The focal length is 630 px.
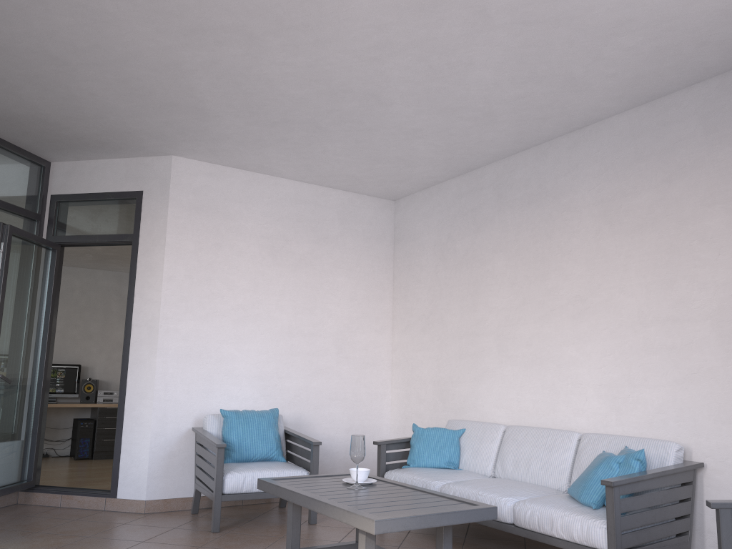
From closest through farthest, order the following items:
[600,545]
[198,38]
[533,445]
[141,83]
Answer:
[600,545], [198,38], [141,83], [533,445]

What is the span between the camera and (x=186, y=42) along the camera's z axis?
140 inches

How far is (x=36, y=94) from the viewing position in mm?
4256

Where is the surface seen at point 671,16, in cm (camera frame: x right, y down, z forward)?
(154, -130, 318)

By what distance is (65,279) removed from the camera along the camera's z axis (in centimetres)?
925

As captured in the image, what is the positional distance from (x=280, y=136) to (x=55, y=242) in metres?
2.25

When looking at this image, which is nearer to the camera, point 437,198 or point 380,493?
point 380,493

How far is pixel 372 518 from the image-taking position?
272cm

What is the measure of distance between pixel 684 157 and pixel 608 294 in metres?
0.98

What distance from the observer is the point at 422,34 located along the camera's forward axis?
3411 millimetres

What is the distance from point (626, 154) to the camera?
4.25 metres

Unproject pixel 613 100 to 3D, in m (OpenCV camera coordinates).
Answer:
(1.62, -1.14, 4.14)

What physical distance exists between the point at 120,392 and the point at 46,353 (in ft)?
2.49

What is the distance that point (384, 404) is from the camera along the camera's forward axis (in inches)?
244

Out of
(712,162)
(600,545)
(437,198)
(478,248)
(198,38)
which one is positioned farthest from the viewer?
(437,198)

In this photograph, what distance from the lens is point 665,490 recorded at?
3364mm

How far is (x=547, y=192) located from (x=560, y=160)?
26 centimetres

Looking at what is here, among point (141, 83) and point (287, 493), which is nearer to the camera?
point (287, 493)

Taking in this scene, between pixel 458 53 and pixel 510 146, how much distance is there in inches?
60.0

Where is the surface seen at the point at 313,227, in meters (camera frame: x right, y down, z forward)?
(-0.50, -0.44, 6.02)

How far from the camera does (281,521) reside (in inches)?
187

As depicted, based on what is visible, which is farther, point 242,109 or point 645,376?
point 242,109

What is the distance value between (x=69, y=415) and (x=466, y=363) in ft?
21.0
